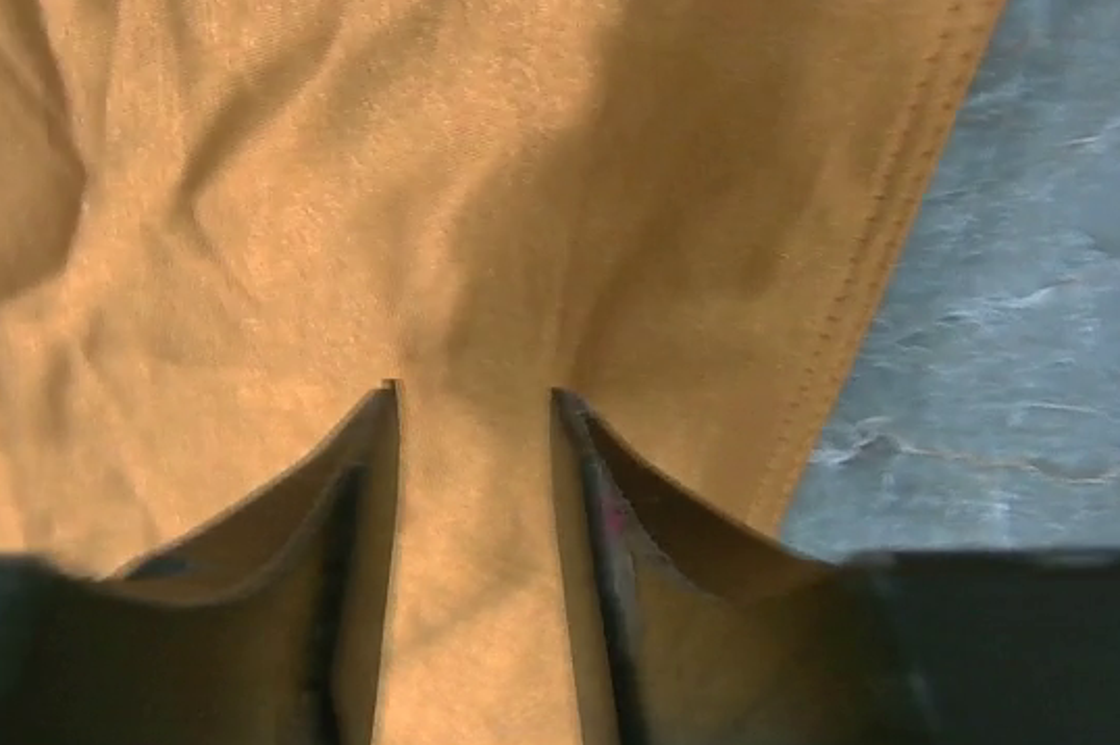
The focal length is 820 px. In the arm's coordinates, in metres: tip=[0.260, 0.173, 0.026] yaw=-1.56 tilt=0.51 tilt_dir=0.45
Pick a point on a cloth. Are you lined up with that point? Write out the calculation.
Cloth: pixel (246, 111)
Where the gripper would land: (491, 374)
Error right in the image ≈ -0.047 m
Error up in the image ≈ 0.051 m
Image right, in the arm's axes = (cos(yaw), sin(yaw)) = (cos(-1.56), sin(-1.56)) = (0.011, -1.000)
Image up, in the arm's axes = (-sin(yaw), cos(yaw)) = (1.000, 0.011)
Move = error right · image right + error up · image up = -0.047 · (0.011, -1.000) + 0.051 · (1.000, 0.011) = (0.050, 0.048) m
New position = tip + move = (0.260, 0.173) + (0.050, 0.048) = (0.310, 0.221) m
Length of the move = √(0.050² + 0.048²) = 0.069 m
Lined up (within 0.02 m)? 0.069 ≥ 0.02, so no
